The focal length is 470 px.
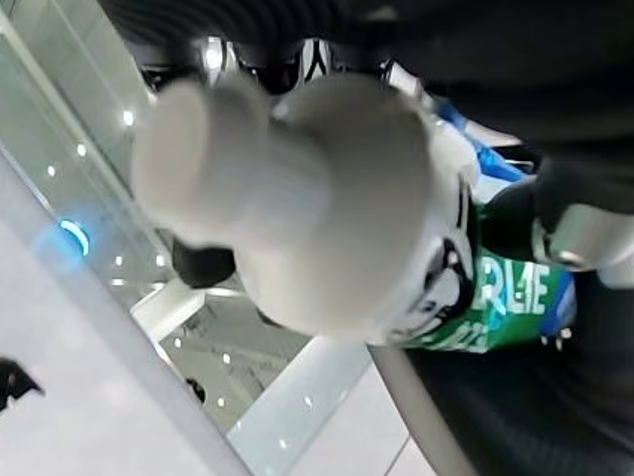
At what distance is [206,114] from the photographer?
0.081 m

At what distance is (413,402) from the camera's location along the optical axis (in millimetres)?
188

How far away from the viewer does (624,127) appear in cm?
6.3

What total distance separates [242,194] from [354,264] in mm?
28

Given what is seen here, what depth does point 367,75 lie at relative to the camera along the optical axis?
10.0 centimetres

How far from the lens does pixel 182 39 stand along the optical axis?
96mm

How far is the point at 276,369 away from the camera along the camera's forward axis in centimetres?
69.7

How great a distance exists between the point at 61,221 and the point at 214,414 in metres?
0.309

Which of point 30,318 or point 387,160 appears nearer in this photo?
point 387,160

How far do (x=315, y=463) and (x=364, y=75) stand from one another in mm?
750

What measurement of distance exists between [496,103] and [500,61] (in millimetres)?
10

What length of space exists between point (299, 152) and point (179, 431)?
0.590 m

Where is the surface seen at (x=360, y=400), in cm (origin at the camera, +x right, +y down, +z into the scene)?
(7.5, 28.0, 81.2)

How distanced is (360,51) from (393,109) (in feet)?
0.055

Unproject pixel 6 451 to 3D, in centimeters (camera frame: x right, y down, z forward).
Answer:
(-30.6, 21.1, 47.4)

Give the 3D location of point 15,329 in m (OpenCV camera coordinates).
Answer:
(-0.303, 0.091, 0.481)

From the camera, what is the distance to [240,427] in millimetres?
650

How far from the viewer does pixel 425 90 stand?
0.085m

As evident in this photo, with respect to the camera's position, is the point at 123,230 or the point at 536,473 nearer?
the point at 536,473

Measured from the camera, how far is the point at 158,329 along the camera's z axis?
1.898ft

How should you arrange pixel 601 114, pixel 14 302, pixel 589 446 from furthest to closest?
pixel 14 302 > pixel 589 446 > pixel 601 114

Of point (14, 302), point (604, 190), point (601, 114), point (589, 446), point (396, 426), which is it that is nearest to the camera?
point (601, 114)
